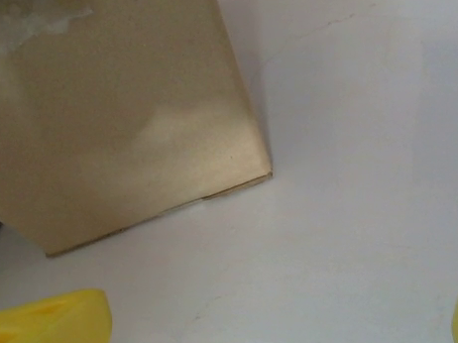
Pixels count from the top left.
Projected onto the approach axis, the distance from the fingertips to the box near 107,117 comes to 0.082 m.
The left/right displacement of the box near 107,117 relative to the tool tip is 0.071 m left.
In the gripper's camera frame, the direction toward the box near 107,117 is up.
